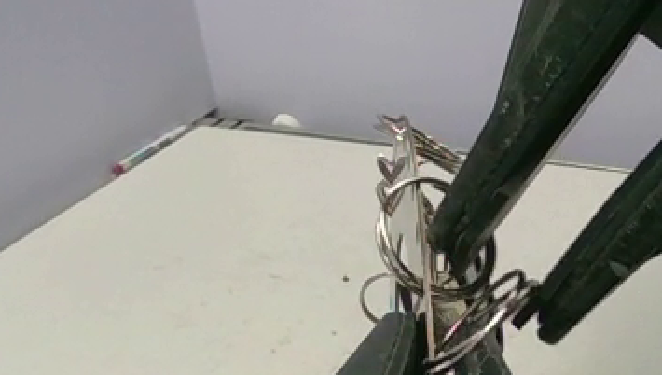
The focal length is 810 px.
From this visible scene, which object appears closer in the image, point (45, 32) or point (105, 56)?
point (45, 32)

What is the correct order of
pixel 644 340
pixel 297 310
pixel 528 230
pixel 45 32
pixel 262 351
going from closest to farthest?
pixel 644 340 → pixel 262 351 → pixel 297 310 → pixel 528 230 → pixel 45 32

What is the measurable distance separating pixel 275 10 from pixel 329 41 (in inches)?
3.01

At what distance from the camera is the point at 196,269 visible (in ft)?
2.368

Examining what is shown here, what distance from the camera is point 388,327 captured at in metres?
0.134

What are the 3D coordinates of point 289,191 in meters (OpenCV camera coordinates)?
(-0.038, 0.005, 0.831)

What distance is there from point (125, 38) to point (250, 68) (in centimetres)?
15.5

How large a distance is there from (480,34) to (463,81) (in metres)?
0.059

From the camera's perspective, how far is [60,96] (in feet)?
2.944

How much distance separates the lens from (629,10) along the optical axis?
0.117m

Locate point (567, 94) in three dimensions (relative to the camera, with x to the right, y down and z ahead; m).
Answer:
(0.036, -0.014, 0.120)

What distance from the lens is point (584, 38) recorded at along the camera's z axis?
118mm

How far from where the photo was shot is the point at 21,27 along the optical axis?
0.846 metres

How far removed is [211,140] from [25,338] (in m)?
0.372

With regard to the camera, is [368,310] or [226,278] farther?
[226,278]

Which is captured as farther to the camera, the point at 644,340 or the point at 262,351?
the point at 262,351

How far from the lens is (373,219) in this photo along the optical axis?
0.753m

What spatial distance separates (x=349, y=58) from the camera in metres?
0.963

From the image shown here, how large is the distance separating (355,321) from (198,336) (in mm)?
119

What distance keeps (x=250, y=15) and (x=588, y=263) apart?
3.036ft

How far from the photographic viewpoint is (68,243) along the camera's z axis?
799mm

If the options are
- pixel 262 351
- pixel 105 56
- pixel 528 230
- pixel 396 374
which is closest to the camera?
pixel 396 374

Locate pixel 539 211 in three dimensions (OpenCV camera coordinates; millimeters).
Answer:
(192, 22, 722)
